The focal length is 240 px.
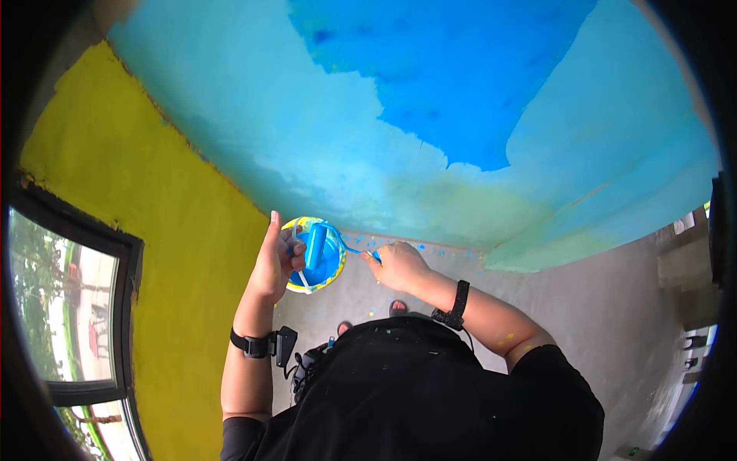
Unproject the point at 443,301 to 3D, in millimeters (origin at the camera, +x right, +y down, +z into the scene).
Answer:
(126, 121, 378)

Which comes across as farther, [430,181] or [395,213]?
[395,213]

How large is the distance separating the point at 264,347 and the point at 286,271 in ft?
0.451

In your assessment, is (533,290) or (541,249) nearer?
(541,249)

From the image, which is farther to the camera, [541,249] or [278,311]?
[278,311]

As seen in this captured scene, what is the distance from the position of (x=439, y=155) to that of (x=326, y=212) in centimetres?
81.4

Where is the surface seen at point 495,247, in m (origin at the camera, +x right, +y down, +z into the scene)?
(0.830, 0.108, 1.398)

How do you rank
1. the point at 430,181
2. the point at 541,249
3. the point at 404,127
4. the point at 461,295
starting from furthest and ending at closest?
the point at 541,249 → the point at 430,181 → the point at 404,127 → the point at 461,295

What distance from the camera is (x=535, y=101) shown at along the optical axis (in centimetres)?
37.2

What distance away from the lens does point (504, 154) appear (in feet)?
1.934

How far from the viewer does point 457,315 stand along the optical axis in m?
0.371

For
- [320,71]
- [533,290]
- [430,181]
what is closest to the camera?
[320,71]

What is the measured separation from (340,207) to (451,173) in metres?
0.642

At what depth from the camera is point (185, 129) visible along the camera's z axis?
642 mm

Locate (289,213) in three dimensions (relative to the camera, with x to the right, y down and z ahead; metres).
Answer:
(-0.516, -0.114, 1.450)

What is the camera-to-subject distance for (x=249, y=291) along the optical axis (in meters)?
0.310

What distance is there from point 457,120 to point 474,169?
0.232 m

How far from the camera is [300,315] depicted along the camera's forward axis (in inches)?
59.35

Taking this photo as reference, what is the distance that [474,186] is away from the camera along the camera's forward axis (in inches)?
32.14

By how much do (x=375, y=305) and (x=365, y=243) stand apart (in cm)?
46.2

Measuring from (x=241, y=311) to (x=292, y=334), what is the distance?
90 millimetres

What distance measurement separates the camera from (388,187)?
932 mm

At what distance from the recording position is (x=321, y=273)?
0.578 m
